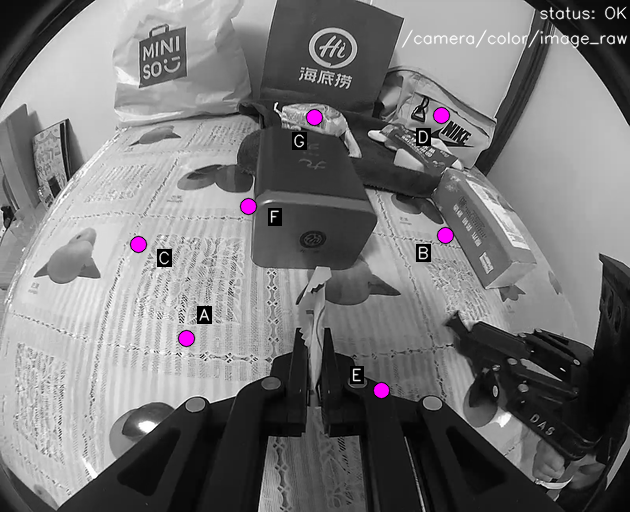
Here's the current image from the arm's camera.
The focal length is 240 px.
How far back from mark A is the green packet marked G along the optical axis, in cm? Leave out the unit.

11.6

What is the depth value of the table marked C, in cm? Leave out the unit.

16.2

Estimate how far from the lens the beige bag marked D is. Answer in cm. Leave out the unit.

38.5

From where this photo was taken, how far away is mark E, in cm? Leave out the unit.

6.8

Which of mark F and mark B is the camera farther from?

mark B

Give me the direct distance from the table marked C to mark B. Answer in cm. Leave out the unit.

33.0

